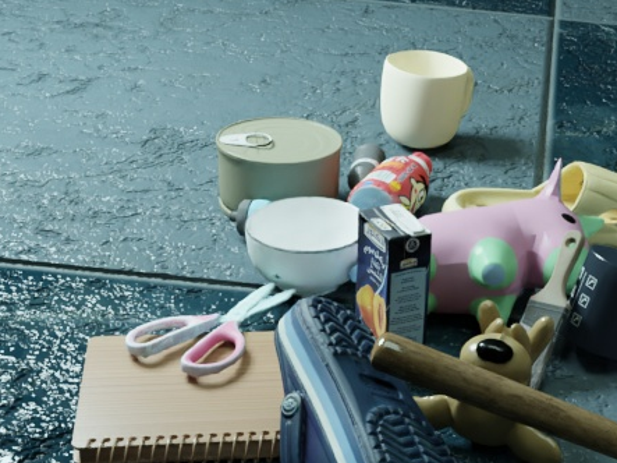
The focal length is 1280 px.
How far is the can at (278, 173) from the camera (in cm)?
132.1
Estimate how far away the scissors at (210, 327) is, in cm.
106.7
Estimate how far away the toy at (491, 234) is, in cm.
116.2
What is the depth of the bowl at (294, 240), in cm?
117.2
